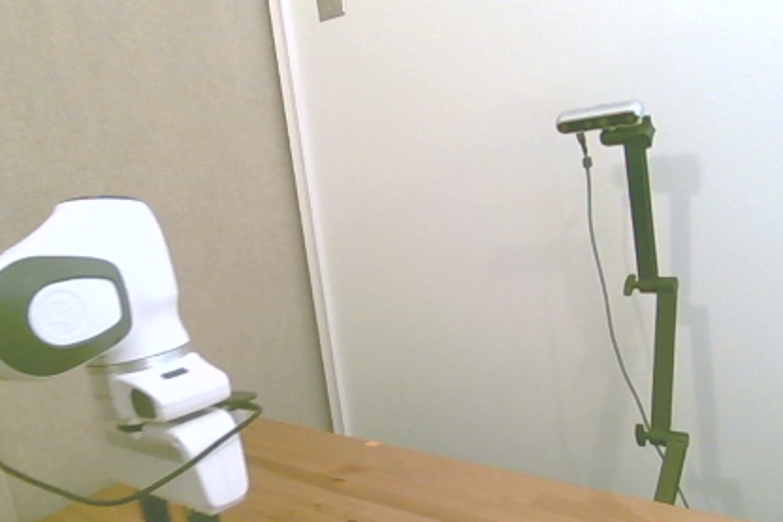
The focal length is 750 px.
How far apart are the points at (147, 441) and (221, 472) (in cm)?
9.5
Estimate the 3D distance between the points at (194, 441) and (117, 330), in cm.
10.2
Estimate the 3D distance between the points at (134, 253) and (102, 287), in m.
0.050
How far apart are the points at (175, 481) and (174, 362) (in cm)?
9.7
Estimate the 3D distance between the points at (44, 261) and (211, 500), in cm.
21.5
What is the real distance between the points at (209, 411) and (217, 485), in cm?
5.8
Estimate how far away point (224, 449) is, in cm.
58.1
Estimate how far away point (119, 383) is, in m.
0.592
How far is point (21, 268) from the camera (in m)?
0.516
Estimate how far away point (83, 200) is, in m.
0.579
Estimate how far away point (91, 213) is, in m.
0.573
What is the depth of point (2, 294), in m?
0.506
